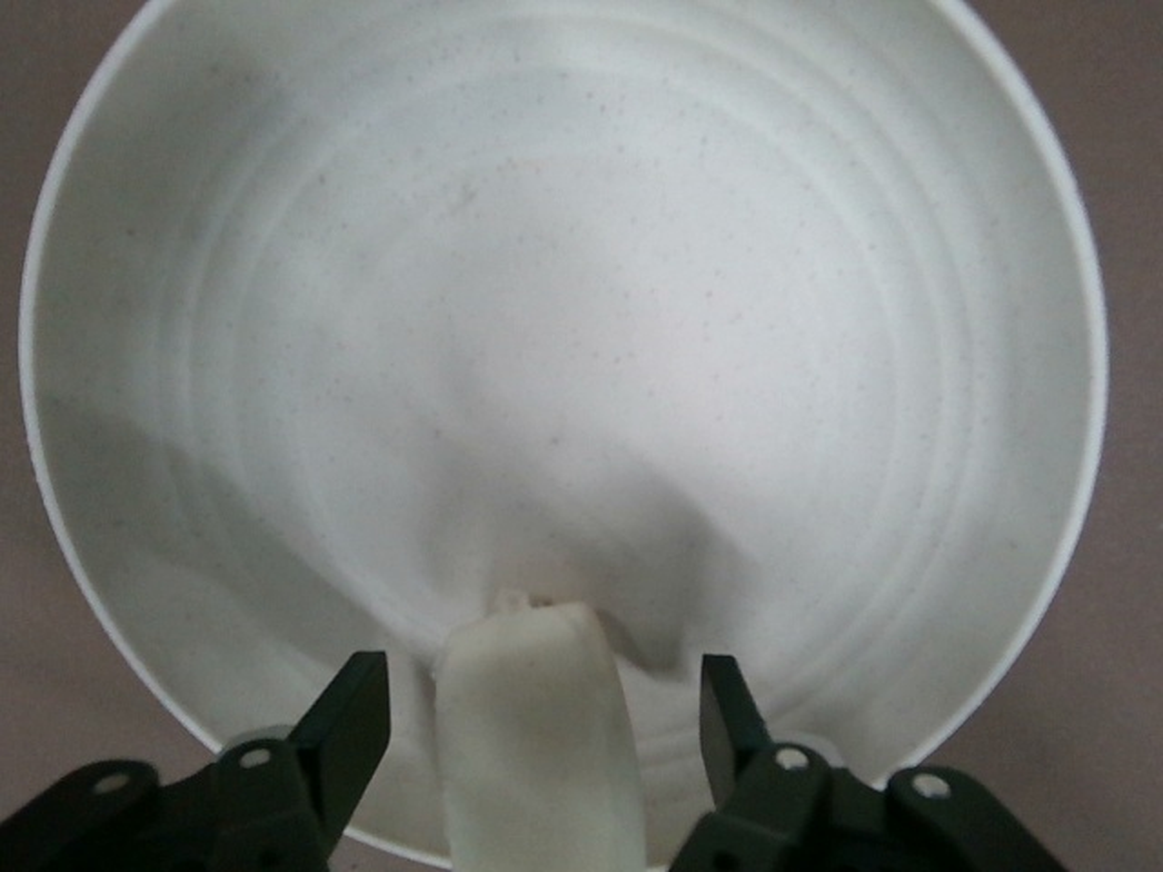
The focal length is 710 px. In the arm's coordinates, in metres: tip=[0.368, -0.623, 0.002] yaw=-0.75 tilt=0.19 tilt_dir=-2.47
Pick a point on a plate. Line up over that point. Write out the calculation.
Plate: at (566, 309)
Spot straight below the gripper: (542, 710)
Error right in the image ~ 0.007 m
Error up in the image ~ 0.091 m
Image right, in the arm's axes = (cos(yaw), sin(yaw)) = (cos(-0.75), sin(-0.75)) = (0.732, -0.682)
Image up, in the arm's axes = (-sin(yaw), cos(yaw)) = (0.682, 0.732)
Move = error right * image right + error up * image up = 0.007 * (0.732, -0.682) + 0.091 * (0.682, 0.732) = (0.067, 0.062) m
Goal = tip + move = (0.368, -0.623) + (0.067, 0.062) = (0.435, -0.561) m
Distance to move = sqrt(0.067**2 + 0.062**2) = 0.091 m
Lined up already (within 0.02 m)? 0.091 >= 0.02, so no
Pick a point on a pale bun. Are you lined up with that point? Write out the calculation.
Pale bun: at (540, 736)
Spot straight below the gripper: (542, 710)
Error right in the image ~ 0.001 m
Error up in the image ~ 0.012 m (measured in the arm's xy plane; from this camera angle, the point appears below the landing spot)
Image right, in the arm's axes = (cos(yaw), sin(yaw)) = (cos(-0.75), sin(-0.75)) = (0.732, -0.682)
Image up, in the arm's axes = (-sin(yaw), cos(yaw)) = (0.682, 0.732)
Move = error right * image right + error up * image up = 0.001 * (0.732, -0.682) + 0.012 * (0.682, 0.732) = (0.009, 0.008) m
Goal = tip + move = (0.368, -0.623) + (0.009, 0.008) = (0.377, -0.615) m
Distance to move = sqrt(0.009**2 + 0.008**2) = 0.012 m
Lined up (within 0.02 m)? 0.012 < 0.02, so yes
